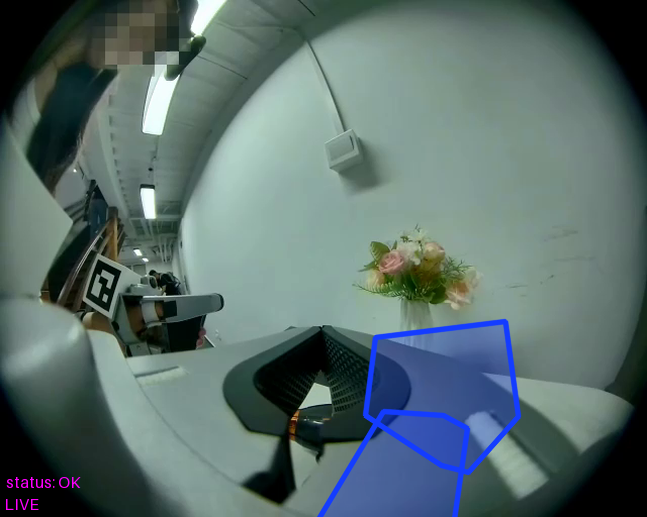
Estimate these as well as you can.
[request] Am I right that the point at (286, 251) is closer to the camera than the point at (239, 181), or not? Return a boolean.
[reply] true
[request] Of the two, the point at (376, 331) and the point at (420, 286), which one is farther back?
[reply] Of the point at (376, 331) and the point at (420, 286), the more distant from the viewpoint is the point at (376, 331).
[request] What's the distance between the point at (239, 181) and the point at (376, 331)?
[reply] Between the point at (239, 181) and the point at (376, 331), the distance is 934mm.
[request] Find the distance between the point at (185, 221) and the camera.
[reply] The distance between the lens and the point at (185, 221) is 1942mm.
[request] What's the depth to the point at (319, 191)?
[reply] The picture puts the point at (319, 191) at a depth of 438mm.
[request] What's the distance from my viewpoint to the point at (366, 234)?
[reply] In camera coordinates, the point at (366, 234) has a depth of 369mm.
